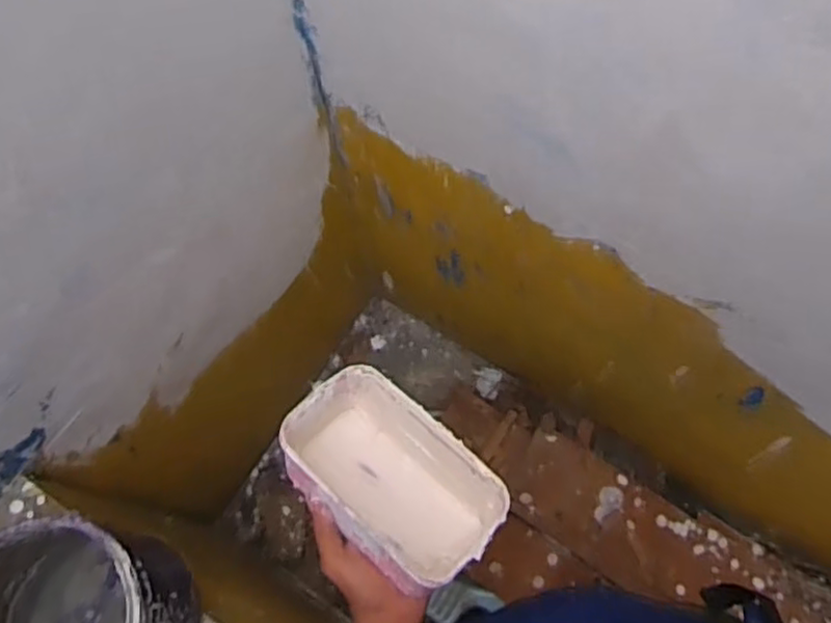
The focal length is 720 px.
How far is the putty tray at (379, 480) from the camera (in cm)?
62.8
